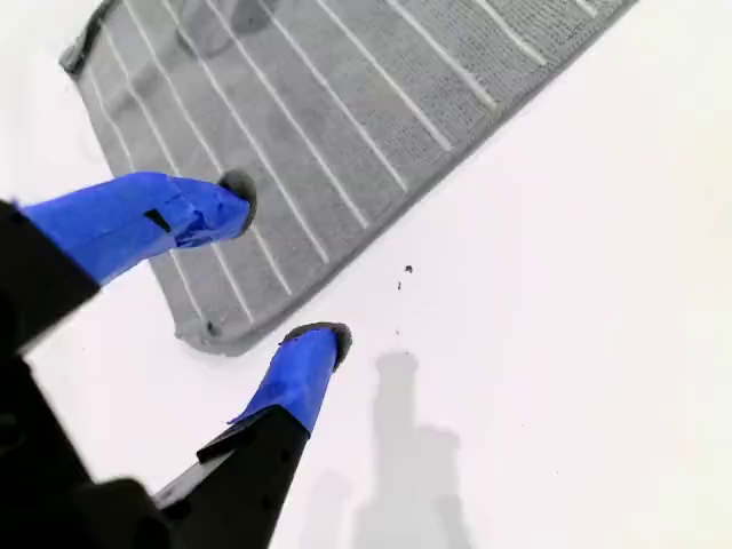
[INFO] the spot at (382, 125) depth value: 0.229 m.
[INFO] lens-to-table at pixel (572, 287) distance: 0.181 m.
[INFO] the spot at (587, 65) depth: 0.194 m.
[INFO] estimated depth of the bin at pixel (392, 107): Can't see any bin.
